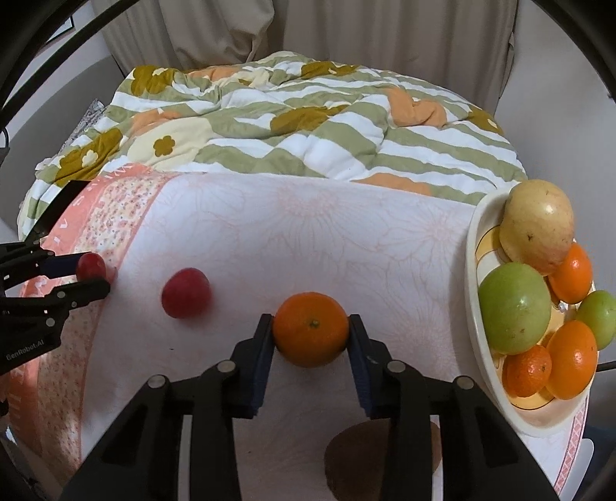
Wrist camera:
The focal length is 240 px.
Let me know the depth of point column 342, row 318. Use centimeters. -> around 10.5cm
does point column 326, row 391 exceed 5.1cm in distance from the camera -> yes
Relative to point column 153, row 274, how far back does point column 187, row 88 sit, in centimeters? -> around 44.7cm
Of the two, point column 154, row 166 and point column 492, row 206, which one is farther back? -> point column 154, row 166
